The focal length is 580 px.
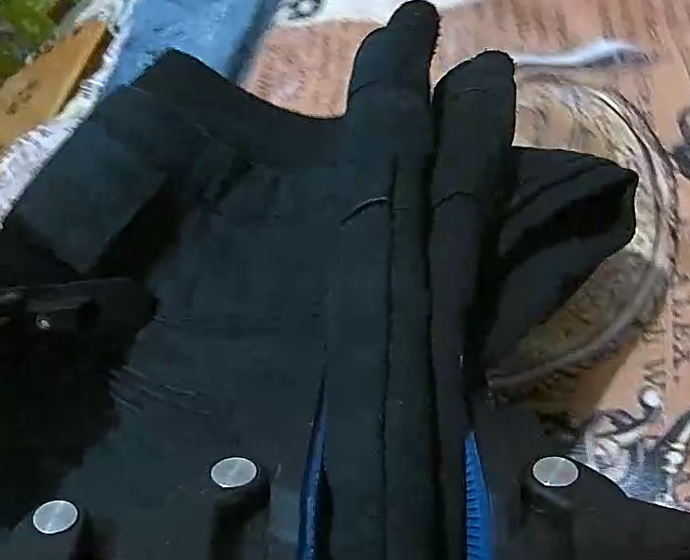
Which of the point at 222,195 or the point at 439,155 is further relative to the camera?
the point at 222,195

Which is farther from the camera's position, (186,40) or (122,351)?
(186,40)

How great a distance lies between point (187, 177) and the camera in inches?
8.20

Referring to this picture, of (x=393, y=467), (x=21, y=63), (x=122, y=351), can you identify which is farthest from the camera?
(x=21, y=63)

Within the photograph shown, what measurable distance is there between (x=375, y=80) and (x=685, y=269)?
0.344ft

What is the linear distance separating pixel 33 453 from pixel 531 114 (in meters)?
0.227

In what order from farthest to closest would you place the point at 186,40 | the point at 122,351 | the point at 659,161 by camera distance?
the point at 186,40, the point at 122,351, the point at 659,161

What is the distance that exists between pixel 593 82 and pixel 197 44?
1.132ft

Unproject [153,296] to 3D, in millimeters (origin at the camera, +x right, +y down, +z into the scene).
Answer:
(-68, 7, 200)

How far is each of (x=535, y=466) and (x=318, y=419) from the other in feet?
0.119

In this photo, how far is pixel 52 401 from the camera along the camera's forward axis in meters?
0.184

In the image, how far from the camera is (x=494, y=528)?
7.2 cm

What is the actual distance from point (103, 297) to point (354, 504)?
13.1 cm

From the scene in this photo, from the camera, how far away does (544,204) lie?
0.439ft

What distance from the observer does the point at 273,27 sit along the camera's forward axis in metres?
0.329

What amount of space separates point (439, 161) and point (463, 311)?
4.1cm

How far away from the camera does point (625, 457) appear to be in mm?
130

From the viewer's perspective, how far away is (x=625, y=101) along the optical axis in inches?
7.50

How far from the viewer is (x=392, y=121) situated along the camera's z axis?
13.8 cm

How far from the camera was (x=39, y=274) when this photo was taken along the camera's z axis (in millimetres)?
197

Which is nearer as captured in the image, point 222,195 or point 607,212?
point 607,212

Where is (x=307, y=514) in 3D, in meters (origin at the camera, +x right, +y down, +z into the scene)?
(-0.006, 0.033, 0.077)

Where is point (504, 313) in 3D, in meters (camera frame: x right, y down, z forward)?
(0.036, 0.008, 0.129)
